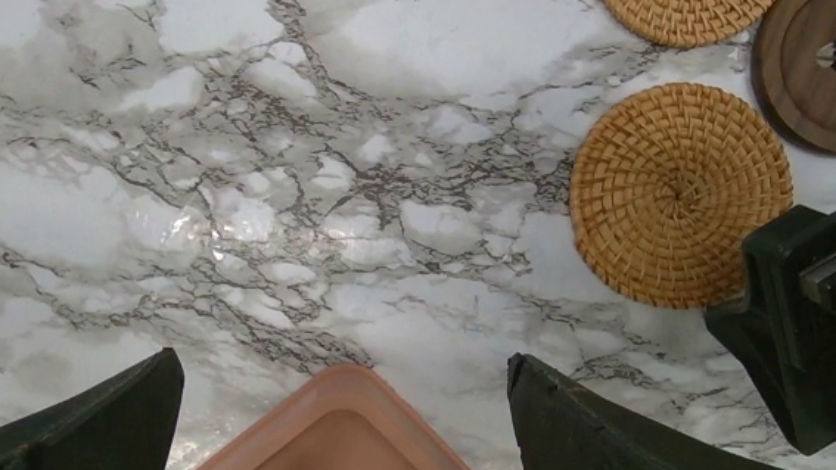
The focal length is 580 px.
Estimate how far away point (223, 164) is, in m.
0.28
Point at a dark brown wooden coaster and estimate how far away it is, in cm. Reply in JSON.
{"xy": [795, 56], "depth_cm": 27.0}
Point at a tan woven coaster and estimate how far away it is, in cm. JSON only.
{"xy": [680, 171], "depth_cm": 27.4}
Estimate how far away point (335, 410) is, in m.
0.26
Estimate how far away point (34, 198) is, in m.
0.28
